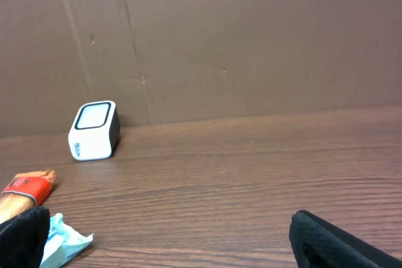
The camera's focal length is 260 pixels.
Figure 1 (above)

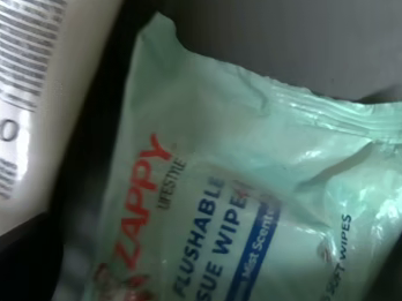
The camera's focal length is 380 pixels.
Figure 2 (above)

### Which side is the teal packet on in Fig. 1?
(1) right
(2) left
2

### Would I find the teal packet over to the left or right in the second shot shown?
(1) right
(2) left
1

